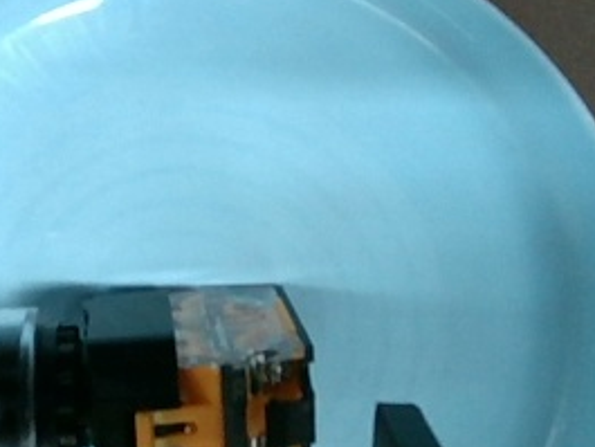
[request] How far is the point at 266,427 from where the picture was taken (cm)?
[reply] 16.6 centimetres
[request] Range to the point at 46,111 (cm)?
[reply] 17.6 centimetres
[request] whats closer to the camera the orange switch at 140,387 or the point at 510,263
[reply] the orange switch at 140,387
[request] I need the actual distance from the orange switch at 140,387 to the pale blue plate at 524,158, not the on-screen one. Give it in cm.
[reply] 8.6 centimetres
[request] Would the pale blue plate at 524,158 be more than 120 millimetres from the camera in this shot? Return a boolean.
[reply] true
